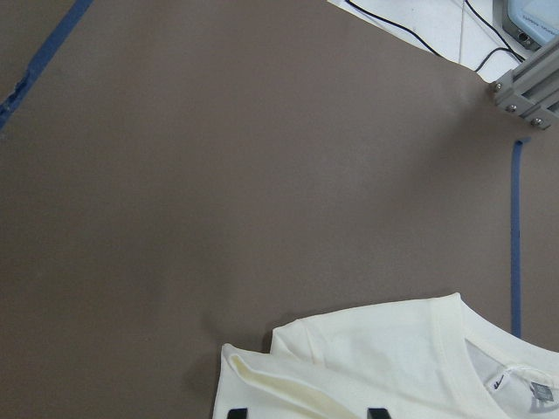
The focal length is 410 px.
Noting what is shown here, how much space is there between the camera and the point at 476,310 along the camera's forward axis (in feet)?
1.039

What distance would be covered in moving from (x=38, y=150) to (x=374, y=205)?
236mm

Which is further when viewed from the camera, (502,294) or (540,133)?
(540,133)

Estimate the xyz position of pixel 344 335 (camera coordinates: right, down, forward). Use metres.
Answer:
(0.043, 0.083, 0.272)

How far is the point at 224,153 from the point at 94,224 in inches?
3.93

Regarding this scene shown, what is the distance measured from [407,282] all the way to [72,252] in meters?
0.229

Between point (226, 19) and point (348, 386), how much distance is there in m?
0.297

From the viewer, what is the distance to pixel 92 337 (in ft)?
0.732

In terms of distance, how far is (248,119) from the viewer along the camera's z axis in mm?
310

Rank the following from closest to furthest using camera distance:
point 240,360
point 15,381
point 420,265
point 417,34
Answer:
point 15,381 < point 240,360 < point 420,265 < point 417,34

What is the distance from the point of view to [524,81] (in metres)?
0.381

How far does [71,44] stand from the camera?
284 mm

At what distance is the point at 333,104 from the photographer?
34.5 cm

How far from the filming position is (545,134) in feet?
1.395

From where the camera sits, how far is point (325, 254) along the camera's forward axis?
0.953ft

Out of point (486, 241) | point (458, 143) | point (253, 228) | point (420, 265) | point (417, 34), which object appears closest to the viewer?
point (253, 228)

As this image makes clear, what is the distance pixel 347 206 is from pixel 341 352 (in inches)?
4.21

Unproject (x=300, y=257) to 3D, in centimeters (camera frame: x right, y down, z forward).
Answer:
(1.4, 3.2, 28.3)

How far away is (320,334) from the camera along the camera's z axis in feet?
0.874

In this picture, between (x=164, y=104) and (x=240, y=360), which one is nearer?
(x=240, y=360)

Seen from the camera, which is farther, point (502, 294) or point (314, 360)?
point (502, 294)

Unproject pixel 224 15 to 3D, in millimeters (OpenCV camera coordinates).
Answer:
(-47, -165, 340)

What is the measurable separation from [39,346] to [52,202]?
3.26 inches
